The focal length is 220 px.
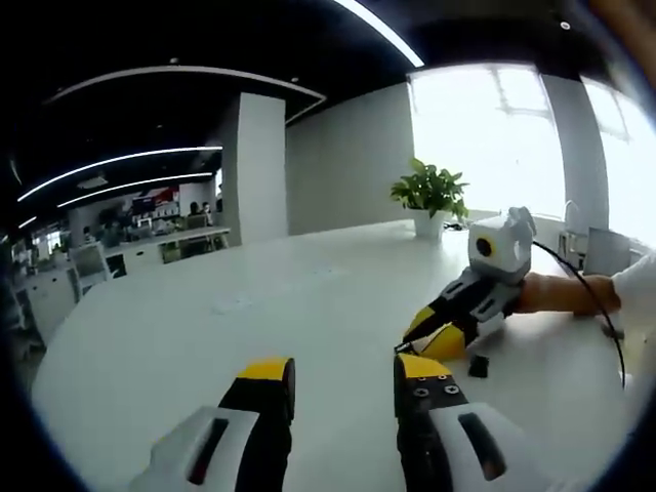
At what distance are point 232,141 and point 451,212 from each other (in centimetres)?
279.6

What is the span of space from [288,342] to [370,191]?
2.593 m

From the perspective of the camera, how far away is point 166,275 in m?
0.515

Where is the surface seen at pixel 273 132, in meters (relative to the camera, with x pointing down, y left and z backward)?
(-1.738, 0.889, -2.542)

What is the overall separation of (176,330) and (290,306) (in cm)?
19.4

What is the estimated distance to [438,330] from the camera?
8.94 inches

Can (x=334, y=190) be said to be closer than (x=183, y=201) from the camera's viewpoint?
Yes

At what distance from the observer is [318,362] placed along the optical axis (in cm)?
21.2

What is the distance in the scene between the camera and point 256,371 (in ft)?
0.284

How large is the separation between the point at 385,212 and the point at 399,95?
4.971 ft

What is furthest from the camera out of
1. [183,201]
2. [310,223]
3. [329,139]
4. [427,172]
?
[183,201]

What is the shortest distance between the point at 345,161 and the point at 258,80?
165.8 centimetres

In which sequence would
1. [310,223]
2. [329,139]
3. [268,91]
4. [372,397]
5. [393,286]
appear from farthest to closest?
1. [310,223]
2. [329,139]
3. [268,91]
4. [393,286]
5. [372,397]

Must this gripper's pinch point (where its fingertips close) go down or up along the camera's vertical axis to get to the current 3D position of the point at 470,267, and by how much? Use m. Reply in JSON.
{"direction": "up", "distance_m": 0.040}

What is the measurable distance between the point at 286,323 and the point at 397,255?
1.437 feet

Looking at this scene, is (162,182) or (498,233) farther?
(162,182)

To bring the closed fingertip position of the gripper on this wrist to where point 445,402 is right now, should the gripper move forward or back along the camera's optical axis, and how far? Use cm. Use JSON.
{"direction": "back", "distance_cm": 6.2}

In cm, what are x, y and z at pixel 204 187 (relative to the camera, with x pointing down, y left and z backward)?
(-168.4, 313.5, -421.8)

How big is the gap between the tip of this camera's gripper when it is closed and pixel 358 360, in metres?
0.109

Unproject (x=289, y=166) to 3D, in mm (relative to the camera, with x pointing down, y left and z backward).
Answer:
(-1645, 858, -3575)

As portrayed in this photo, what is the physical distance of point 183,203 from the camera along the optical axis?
3.952 meters

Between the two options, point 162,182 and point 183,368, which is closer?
point 183,368

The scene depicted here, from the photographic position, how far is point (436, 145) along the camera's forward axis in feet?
6.545

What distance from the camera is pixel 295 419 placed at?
5.43 inches

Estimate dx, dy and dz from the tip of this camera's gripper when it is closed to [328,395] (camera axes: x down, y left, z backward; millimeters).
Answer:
(71, 5, -42)

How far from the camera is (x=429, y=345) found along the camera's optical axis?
0.188m

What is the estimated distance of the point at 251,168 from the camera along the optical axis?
248.8 cm
